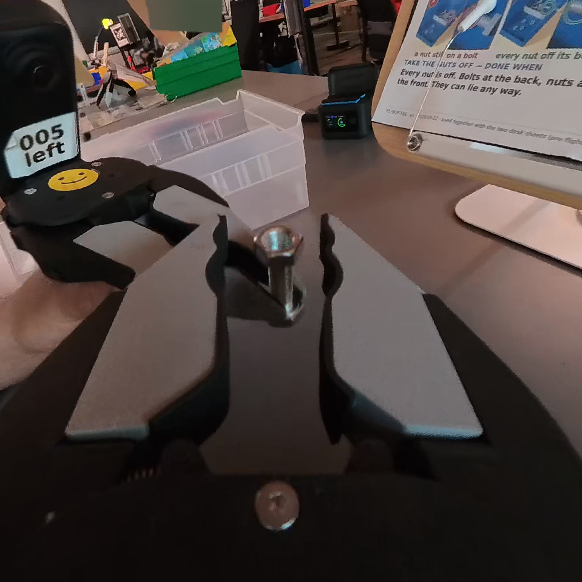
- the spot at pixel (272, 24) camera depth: 4.205 metres
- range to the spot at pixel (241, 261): 0.166 metres
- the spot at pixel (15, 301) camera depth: 0.226 metres
